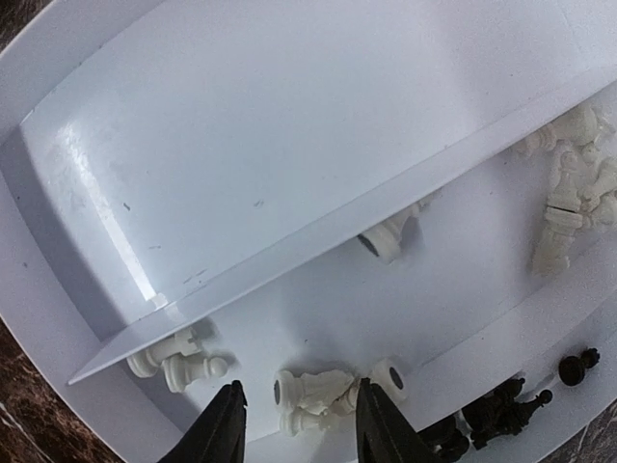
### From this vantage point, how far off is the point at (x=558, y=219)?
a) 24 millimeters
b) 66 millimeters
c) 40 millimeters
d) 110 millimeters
d)

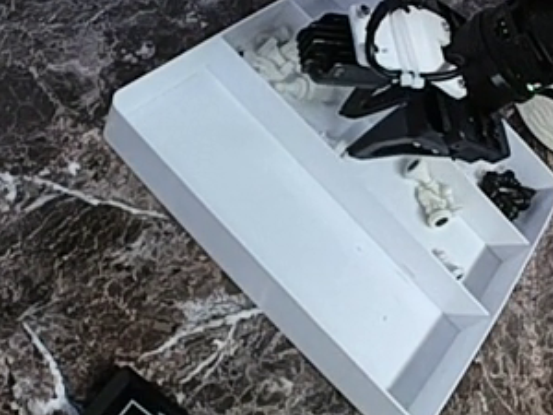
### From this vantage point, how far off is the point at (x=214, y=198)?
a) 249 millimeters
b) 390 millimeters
b)

